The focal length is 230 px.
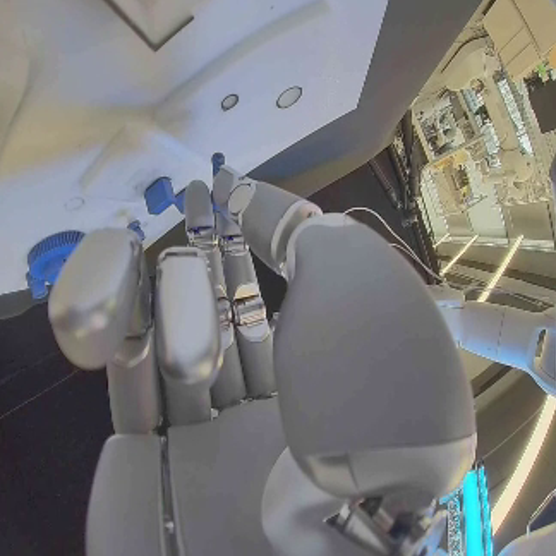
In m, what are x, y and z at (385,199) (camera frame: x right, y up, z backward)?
(0.339, 0.195, -0.666)

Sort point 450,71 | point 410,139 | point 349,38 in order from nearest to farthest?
1. point 349,38
2. point 410,139
3. point 450,71

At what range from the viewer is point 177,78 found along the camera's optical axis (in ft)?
0.312

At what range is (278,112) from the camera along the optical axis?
0.567ft

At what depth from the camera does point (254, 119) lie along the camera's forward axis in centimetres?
16.5

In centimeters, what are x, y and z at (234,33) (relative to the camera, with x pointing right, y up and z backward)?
(-2.2, 9.5, -8.6)

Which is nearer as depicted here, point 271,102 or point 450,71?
point 271,102

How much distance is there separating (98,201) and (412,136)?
0.693 meters

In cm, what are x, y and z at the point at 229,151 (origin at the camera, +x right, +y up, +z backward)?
(-4.5, 9.1, -19.4)

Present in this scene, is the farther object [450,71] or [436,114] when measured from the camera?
[436,114]

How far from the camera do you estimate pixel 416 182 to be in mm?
592

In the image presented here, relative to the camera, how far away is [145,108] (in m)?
0.101

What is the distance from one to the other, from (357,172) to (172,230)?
0.567 meters

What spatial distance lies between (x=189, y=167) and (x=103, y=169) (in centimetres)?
7.4

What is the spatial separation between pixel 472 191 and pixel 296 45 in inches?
156.40

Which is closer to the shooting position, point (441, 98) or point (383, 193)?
point (383, 193)

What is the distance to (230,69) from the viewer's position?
0.107 metres

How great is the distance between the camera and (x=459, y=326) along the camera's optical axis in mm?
389

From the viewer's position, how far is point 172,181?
18.1 cm

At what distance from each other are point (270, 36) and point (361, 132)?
0.309m

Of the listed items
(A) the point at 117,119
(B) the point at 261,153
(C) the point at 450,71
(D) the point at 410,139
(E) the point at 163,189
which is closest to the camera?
(A) the point at 117,119

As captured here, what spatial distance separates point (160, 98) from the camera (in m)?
0.101

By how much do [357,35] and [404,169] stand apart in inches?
25.65
